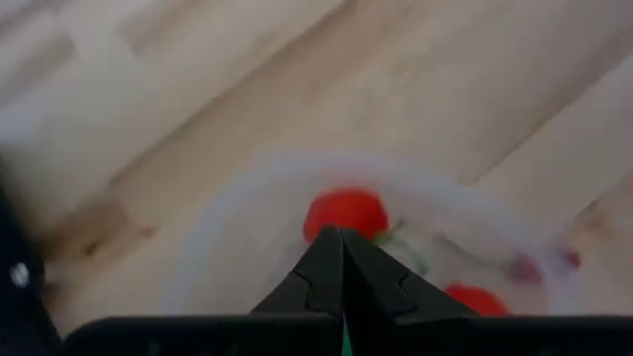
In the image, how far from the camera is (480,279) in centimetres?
18.9

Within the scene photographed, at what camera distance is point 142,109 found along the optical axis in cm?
22.7

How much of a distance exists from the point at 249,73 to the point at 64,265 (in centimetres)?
16.3

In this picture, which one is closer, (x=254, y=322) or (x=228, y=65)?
(x=254, y=322)

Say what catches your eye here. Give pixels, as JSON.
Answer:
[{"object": "clear round tupperware", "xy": [239, 198]}]

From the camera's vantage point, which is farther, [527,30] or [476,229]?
[527,30]

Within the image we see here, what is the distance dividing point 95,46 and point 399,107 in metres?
0.209

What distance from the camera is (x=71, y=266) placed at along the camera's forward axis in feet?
0.683

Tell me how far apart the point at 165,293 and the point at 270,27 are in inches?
6.97

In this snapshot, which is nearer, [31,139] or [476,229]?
[476,229]

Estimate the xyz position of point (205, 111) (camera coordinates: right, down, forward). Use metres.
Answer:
(-0.070, -0.042, 0.223)

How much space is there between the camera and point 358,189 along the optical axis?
0.205 metres

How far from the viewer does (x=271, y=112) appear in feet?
0.720

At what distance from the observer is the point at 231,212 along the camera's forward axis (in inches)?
8.19

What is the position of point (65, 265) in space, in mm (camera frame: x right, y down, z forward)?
(-152, 53, 209)

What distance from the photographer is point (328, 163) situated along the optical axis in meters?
0.209

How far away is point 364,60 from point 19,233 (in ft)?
0.736

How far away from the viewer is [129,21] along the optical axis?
0.797 feet
